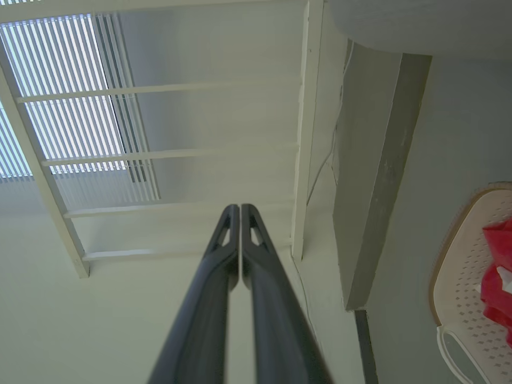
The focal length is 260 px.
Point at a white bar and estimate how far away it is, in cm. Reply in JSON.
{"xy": [171, 153], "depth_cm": 81.4}
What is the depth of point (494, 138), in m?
0.444
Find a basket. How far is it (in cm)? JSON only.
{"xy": [465, 259], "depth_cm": 41.5}
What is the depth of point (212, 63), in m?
0.924
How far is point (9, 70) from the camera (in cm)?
71.2
